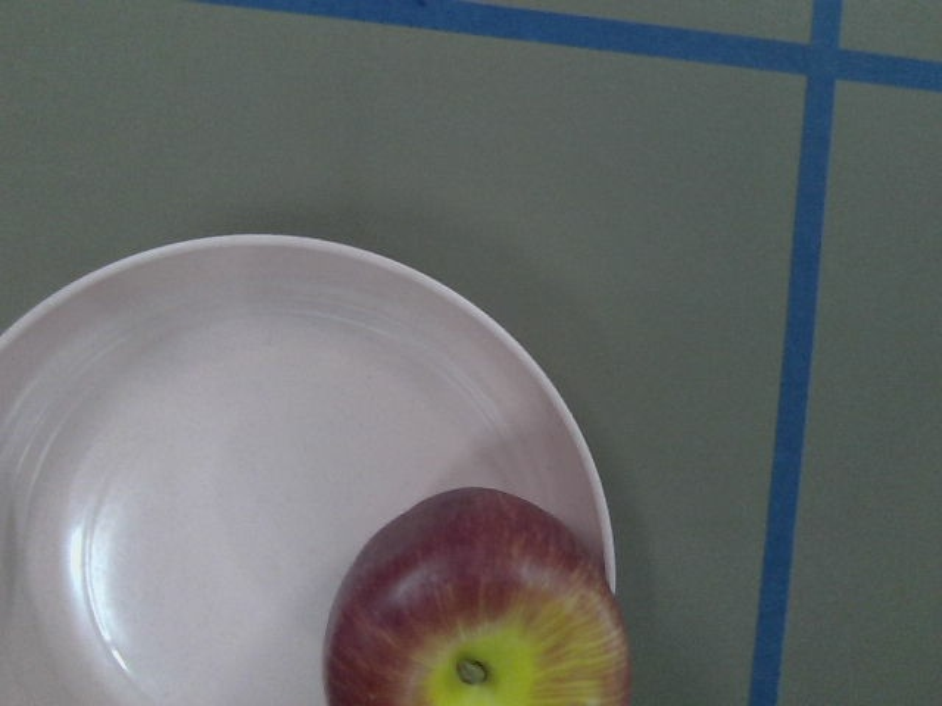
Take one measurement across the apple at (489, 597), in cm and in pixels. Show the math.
Real size ≈ 7.7 cm
Opposite edges: (336, 597), (614, 597)
Size in the image = 614 - 336 = 278 px
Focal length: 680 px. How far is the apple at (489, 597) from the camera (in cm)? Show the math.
Depth = focal length · real size / size in the image = 680 · 7.7 / 278 = 18.8 cm
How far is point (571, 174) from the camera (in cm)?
22.4
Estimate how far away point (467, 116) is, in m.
0.22
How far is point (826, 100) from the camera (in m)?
0.23
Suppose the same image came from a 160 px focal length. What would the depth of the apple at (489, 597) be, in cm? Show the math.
Depth = focal length · real size / size in the image = 160 · 7.7 / 278 = 4.4 cm
